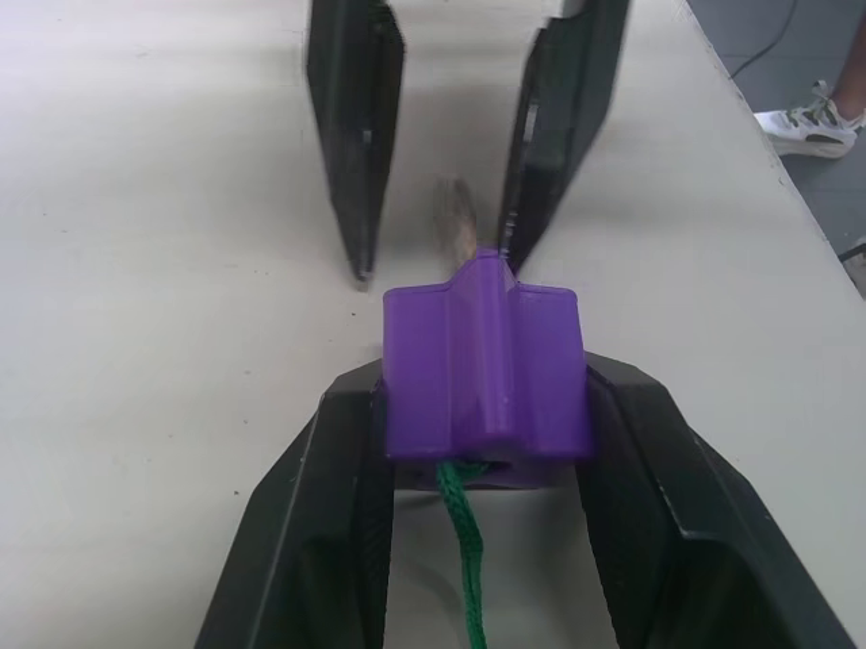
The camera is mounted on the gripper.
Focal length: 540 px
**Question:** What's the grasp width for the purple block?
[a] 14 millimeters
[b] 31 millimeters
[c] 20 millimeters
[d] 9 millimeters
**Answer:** b

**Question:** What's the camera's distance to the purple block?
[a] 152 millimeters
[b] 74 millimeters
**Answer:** b

